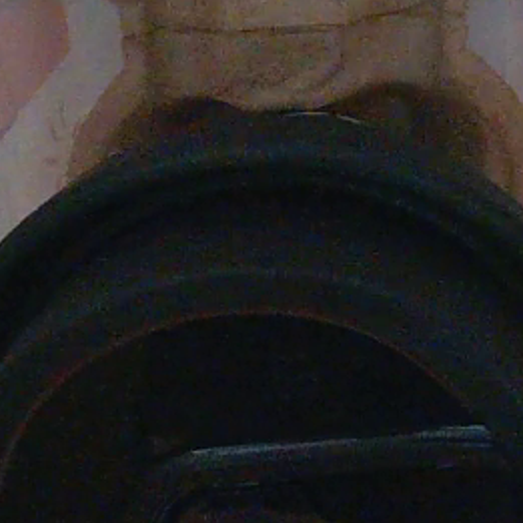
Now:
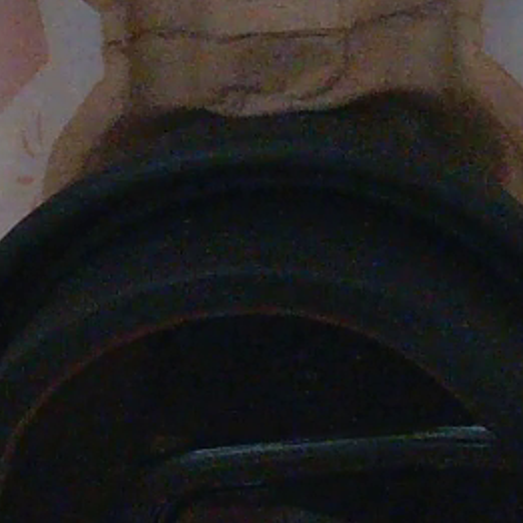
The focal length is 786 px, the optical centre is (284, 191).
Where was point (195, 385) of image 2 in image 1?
moved
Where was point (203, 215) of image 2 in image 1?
moved
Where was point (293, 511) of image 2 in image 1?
moved
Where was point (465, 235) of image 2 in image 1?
moved
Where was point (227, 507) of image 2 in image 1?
moved
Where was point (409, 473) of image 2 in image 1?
on the gripper
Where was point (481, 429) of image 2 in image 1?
on the gripper
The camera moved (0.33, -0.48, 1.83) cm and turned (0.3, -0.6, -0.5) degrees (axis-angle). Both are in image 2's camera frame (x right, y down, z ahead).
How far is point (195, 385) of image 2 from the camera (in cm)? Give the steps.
Same point in image 1: it moved, so can't triangulate
Estimated depth ≈ 8.0 cm
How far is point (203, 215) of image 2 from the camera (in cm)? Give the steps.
Same point in image 1: it moved, so can't triangulate
Estimated depth ≈ 7.8 cm
